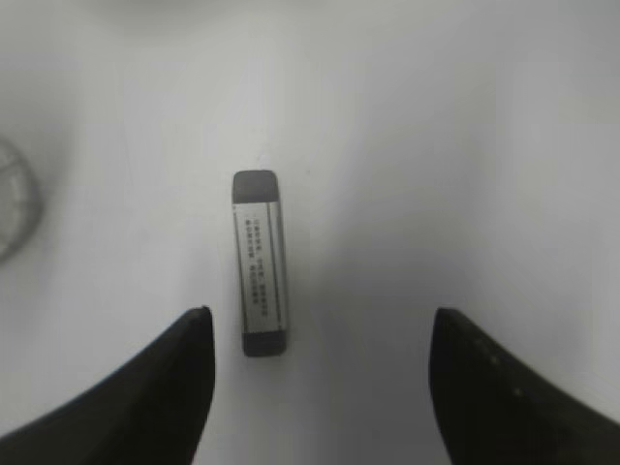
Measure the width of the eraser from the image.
17 millimetres

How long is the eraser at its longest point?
68 millimetres

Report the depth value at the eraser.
166 millimetres

